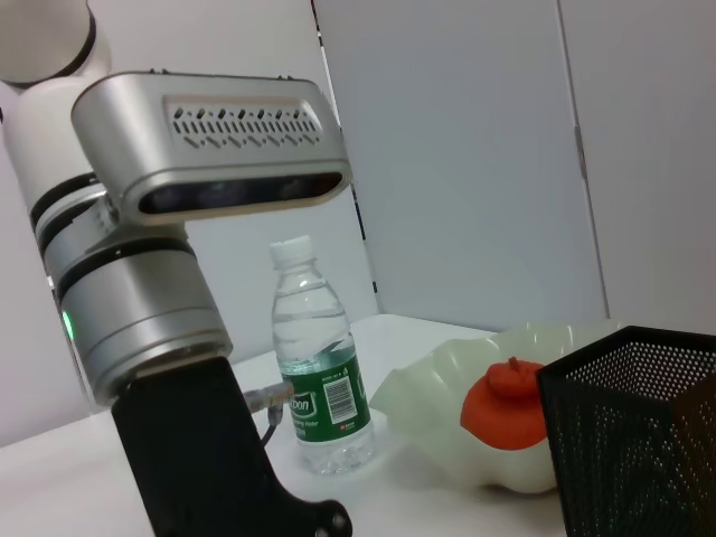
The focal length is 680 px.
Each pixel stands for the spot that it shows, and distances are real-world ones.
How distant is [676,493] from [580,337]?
0.277 meters

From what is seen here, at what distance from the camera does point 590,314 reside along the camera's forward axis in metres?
0.654

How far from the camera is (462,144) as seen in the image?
2.436 ft

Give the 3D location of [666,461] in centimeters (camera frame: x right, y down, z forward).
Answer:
(12.1, 7.7, 27.6)

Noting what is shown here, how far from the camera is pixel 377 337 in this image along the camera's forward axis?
86.7cm

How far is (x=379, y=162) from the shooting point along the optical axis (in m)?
0.891

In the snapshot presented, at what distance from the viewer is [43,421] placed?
0.801 m

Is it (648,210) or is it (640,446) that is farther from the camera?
(648,210)

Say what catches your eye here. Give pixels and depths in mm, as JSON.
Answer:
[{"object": "bottle", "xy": [321, 382], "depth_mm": 498}]

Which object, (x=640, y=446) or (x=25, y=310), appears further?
(x=25, y=310)

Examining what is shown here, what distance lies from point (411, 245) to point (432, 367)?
343mm

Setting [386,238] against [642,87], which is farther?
[386,238]

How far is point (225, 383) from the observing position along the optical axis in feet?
0.923

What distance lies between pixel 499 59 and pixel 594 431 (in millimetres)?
456

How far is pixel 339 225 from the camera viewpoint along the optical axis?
0.962 meters

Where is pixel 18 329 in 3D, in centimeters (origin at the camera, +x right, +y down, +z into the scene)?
(-39.9, 6.9, 78.8)

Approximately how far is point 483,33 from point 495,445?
0.425 m

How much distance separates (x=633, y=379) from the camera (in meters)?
0.358
